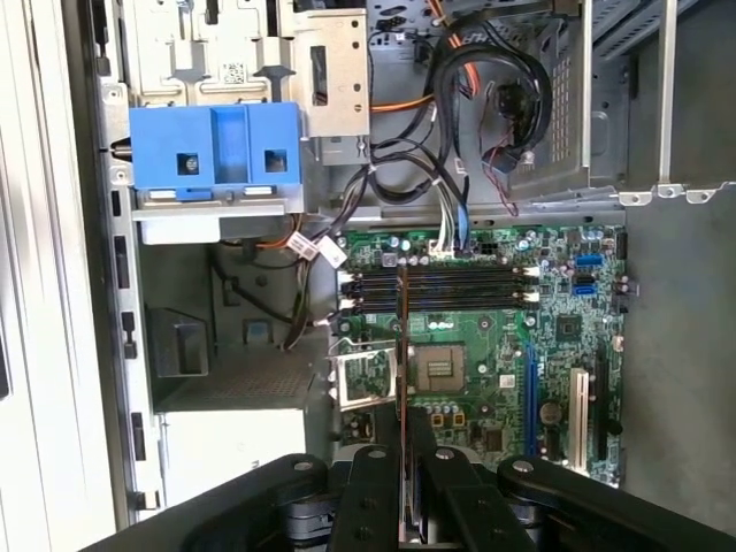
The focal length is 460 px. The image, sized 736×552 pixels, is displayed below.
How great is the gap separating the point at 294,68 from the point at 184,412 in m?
0.190

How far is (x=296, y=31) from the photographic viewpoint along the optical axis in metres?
0.220

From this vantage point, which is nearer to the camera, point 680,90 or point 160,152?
point 160,152

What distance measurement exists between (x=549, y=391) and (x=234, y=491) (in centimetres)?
35.6

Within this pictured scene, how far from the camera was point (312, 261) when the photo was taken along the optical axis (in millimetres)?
370

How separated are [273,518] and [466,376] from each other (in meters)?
0.315

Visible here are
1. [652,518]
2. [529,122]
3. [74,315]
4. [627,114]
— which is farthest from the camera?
[74,315]

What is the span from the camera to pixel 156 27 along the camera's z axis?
0.221 metres

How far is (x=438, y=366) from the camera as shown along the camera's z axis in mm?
390

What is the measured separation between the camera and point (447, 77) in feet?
0.943

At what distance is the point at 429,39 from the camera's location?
0.348m

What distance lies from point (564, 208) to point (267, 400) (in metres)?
0.285

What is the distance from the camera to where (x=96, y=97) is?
0.219m

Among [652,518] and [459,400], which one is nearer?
[652,518]

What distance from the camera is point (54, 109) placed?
0.383 meters

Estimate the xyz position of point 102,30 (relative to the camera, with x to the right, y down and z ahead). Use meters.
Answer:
(-0.128, -0.121, 0.217)

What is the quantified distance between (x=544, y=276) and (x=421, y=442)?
0.951 ft

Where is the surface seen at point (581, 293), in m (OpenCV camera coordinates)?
(0.176, 0.011, 0.375)

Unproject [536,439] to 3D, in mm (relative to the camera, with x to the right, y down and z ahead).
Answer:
(147, 140, 397)

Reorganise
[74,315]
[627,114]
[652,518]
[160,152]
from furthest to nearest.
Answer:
1. [74,315]
2. [627,114]
3. [160,152]
4. [652,518]

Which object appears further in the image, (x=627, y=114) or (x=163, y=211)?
(x=627, y=114)

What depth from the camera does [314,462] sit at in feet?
0.351

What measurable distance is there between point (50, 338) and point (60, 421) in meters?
0.079
